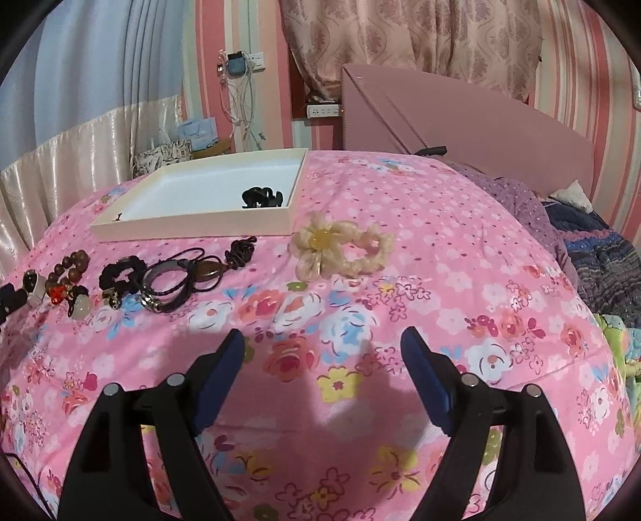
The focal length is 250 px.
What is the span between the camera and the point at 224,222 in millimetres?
249

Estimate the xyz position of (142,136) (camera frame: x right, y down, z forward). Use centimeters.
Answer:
(-70.2, -49.7, 68.0)

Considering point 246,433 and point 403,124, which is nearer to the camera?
point 246,433

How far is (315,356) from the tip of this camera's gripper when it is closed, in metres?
0.028

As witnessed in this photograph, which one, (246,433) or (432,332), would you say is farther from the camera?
(432,332)

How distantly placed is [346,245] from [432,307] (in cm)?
10.0

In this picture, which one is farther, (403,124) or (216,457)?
(403,124)

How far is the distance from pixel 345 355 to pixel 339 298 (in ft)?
0.162

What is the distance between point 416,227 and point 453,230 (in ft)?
0.152

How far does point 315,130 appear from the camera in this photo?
1037 millimetres

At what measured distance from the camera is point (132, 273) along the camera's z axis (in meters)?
0.193

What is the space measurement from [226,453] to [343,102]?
3.567 feet

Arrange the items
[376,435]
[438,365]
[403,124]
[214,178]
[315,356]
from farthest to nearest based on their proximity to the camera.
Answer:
1. [403,124]
2. [214,178]
3. [315,356]
4. [376,435]
5. [438,365]

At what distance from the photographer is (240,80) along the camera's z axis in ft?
2.815

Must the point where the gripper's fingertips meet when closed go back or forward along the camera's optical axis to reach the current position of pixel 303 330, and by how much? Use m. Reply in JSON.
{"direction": "forward", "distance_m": 0.033}

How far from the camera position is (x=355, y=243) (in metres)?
0.200

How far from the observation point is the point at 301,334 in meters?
0.160

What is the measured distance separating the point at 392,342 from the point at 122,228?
0.350m

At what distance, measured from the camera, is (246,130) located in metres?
1.015

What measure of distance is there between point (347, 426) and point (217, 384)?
0.076 meters

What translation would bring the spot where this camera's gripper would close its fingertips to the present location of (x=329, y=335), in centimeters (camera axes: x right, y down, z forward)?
(0.4, 1.1, 2.9)

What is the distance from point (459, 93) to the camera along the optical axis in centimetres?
81.4

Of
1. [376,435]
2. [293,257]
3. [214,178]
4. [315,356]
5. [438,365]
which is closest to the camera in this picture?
[438,365]

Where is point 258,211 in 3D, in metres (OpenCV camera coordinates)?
(-0.064, -0.052, 0.240)

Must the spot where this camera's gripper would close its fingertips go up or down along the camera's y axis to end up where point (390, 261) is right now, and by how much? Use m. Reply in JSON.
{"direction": "up", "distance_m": 0.038}

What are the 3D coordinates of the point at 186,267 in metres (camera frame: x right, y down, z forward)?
(-0.125, 0.003, 0.205)

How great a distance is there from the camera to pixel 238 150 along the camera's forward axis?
107.7 centimetres
